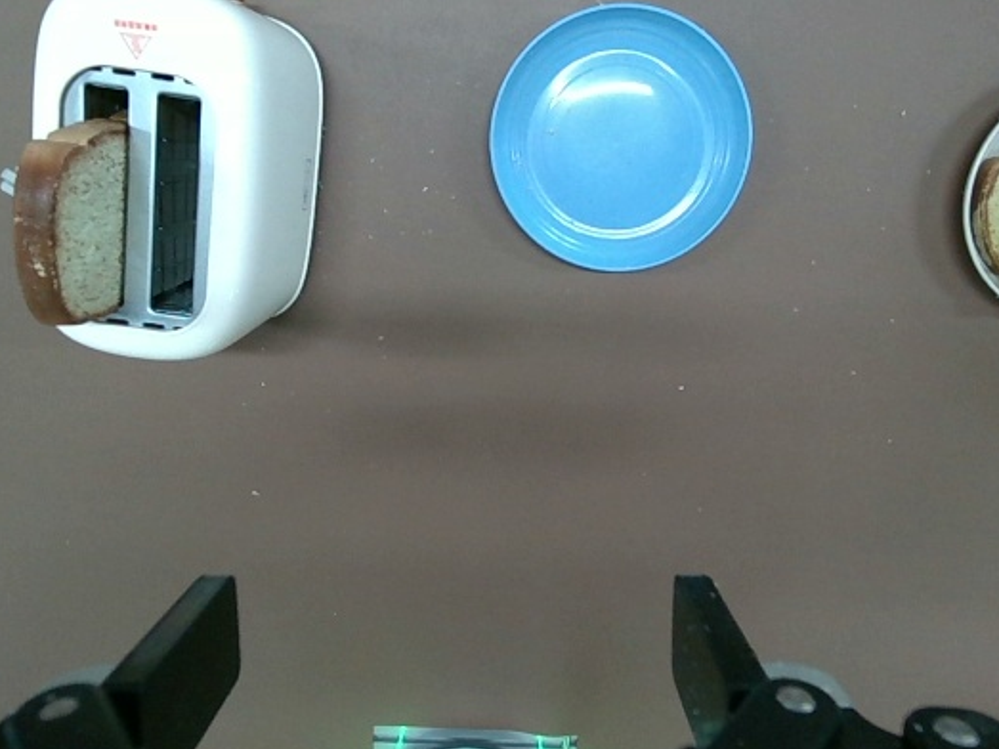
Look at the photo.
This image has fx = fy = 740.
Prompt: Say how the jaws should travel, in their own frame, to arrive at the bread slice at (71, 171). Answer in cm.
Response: 21.0 centimetres left, 11.5 centimetres up, 21.8 centimetres forward.

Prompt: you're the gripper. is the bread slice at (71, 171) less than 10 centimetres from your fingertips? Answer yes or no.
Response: No.

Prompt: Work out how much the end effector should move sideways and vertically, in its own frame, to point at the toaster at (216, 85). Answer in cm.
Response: 15.3 centimetres left, 16.8 centimetres up.

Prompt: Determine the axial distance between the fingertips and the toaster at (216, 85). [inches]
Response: About 10.5 inches.

